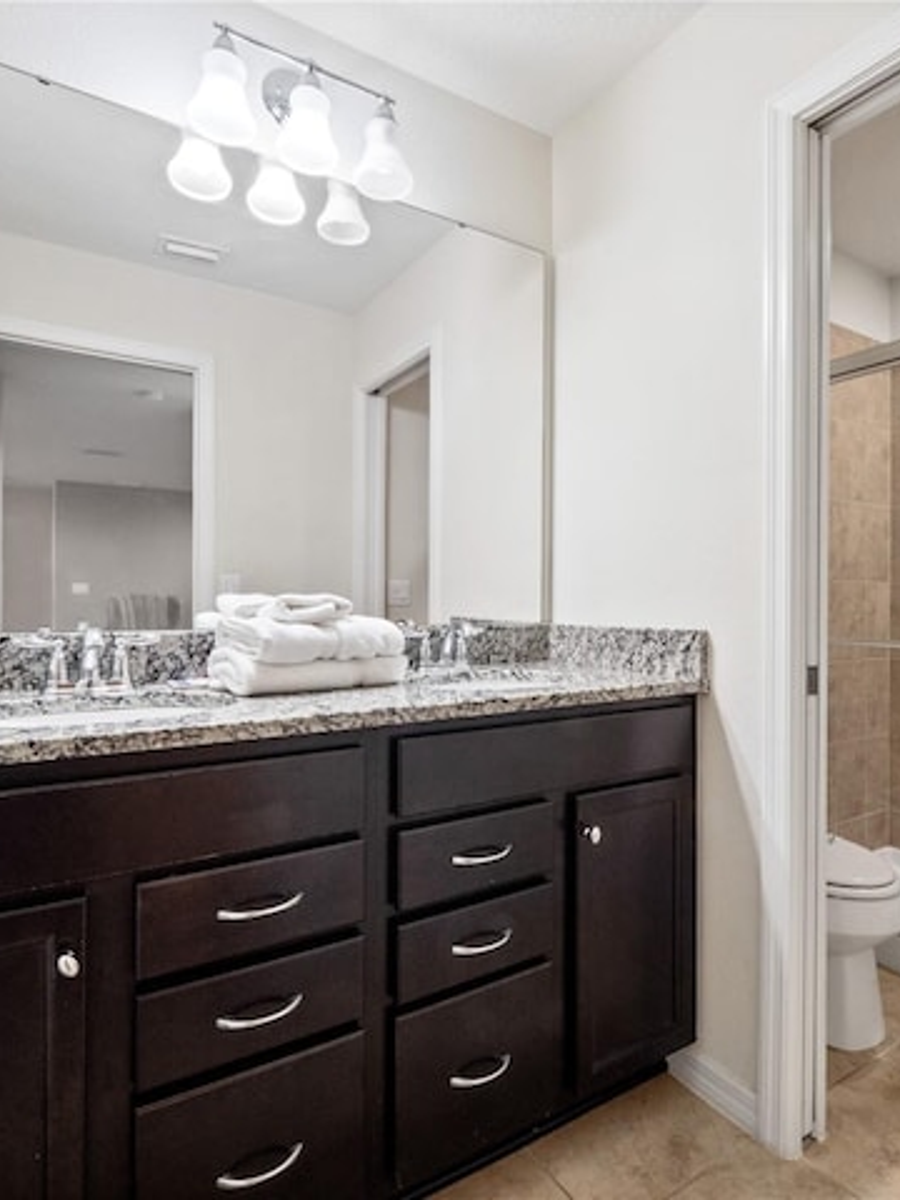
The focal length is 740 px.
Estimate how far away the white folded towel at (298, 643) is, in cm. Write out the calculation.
Endpoints: (214, 643), (404, 639)
Real size: about 36.1 cm
Apparent size = sqrt((404 - 214)^2 + (643 - 639)^2) = 190 px
Distance from the camera = focal length * real size / apparent size = 740 * 36.1 / 190 = 140.6 cm
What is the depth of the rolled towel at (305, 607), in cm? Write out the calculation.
Endpoints: (257, 609), (352, 609)
Real size: about 18.5 cm
Apparent size = 352 - 257 = 95 px
Distance from the camera = focal length * real size / apparent size = 740 * 18.5 / 95 = 144.1 cm
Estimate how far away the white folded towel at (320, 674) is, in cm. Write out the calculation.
Endpoints: (208, 671), (404, 678)
Real size: about 37.1 cm
Apparent size = sqrt((404 - 208)^2 + (678 - 671)^2) = 196 px
Distance from the camera = focal length * real size / apparent size = 740 * 37.1 / 196 = 140.1 cm
